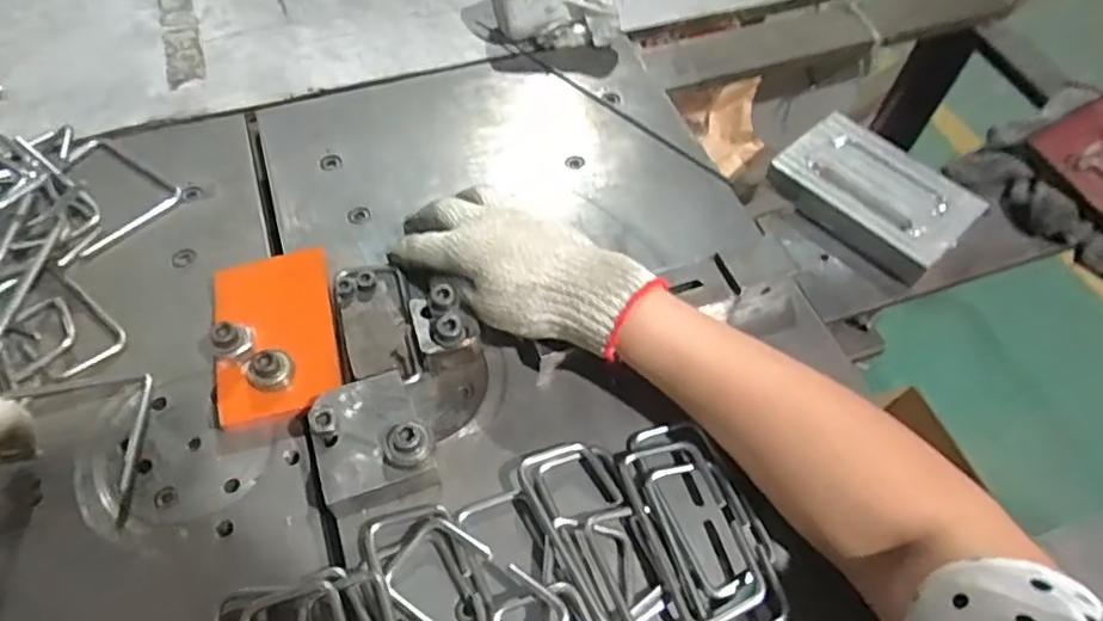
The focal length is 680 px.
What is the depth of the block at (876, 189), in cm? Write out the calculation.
Endpoints: (794, 140), (953, 248)
Physical size ≈ 15.1 cm
Size in the image = √((953 - 794)² + (248 - 140)²) = 192 px
Depth = focal length · physical size / size in the image = 680 · 15.1 / 192 = 53.5 cm
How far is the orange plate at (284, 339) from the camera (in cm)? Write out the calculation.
Endpoints: (276, 256), (276, 418)
Physical size ≈ 10.9 cm
Size in the image = 418 - 256 = 162 px
Depth = focal length · physical size / size in the image = 680 · 10.9 / 162 = 45.8 cm
